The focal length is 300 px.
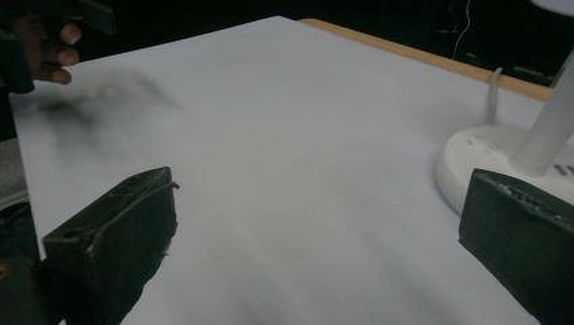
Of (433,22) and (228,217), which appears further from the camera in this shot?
(433,22)

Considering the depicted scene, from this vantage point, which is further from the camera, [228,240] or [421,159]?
[421,159]

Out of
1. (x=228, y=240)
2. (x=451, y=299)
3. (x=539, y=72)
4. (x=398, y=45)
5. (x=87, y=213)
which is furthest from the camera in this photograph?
(x=539, y=72)

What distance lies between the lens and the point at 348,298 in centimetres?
17.9

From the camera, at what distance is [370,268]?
194 mm

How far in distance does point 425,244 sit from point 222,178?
0.170 metres

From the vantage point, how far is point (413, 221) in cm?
22.2

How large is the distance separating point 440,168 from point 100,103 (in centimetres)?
39.0

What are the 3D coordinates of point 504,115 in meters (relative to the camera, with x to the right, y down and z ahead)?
(0.247, -0.053, 0.331)

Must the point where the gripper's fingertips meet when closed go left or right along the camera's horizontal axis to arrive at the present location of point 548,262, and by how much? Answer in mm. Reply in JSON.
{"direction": "right", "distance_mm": 48}

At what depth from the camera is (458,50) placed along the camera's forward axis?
5.386 ft

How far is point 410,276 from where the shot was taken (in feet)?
0.617

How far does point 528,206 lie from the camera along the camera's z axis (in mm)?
67

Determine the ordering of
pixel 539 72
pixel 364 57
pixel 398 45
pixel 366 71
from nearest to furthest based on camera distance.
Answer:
pixel 366 71 < pixel 364 57 < pixel 398 45 < pixel 539 72

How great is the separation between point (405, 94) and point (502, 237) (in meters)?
0.333

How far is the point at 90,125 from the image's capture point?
33.2 centimetres

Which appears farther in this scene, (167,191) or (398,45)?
(398,45)

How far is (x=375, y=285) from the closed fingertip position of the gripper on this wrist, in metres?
0.112

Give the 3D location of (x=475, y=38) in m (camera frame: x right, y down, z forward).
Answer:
(1.024, -0.668, 1.578)

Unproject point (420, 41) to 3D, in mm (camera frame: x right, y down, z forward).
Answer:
(750, -678, 1641)

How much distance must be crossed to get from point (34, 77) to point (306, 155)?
0.330 metres

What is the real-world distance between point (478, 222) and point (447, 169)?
16.6 cm

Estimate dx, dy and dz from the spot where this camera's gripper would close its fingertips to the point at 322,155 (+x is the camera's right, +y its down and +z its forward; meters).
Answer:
(0.026, -0.013, 0.171)

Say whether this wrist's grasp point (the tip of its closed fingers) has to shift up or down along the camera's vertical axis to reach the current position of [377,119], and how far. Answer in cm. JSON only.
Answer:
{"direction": "up", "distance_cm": 5.4}

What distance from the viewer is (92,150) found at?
0.295 m

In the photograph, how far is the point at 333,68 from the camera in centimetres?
43.8

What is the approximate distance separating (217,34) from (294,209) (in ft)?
1.505
